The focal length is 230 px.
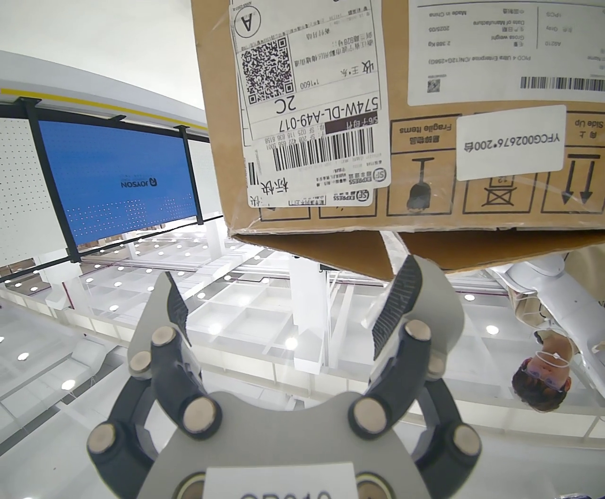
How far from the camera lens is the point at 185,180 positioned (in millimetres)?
2270

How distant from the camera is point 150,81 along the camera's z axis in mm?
242

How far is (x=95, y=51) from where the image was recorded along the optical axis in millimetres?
163

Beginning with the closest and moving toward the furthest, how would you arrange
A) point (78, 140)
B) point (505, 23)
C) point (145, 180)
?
1. point (505, 23)
2. point (78, 140)
3. point (145, 180)

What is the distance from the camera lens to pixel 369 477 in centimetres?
4.7

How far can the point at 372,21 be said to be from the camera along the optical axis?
9.8cm

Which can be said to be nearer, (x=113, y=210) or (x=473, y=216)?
(x=473, y=216)

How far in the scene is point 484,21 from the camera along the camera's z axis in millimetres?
88

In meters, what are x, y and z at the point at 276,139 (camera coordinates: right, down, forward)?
(-0.013, -0.061, 0.125)

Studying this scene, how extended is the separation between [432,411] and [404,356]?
23 mm

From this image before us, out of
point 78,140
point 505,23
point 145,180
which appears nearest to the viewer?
point 505,23

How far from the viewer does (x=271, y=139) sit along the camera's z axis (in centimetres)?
12.6

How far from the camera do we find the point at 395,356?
0.068 meters

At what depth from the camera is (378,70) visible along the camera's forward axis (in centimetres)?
10.5

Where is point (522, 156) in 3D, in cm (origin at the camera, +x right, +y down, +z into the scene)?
(11.0, -4.5, 10.3)

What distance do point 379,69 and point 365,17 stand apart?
0.082 feet

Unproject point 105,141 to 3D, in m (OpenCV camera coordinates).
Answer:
(-1.435, -0.788, 1.582)

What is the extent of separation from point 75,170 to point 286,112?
6.853 feet

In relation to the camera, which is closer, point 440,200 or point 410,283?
point 410,283

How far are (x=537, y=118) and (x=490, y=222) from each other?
0.053 m

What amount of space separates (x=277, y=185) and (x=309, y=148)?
0.028 m

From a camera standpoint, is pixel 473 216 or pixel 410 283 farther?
pixel 473 216
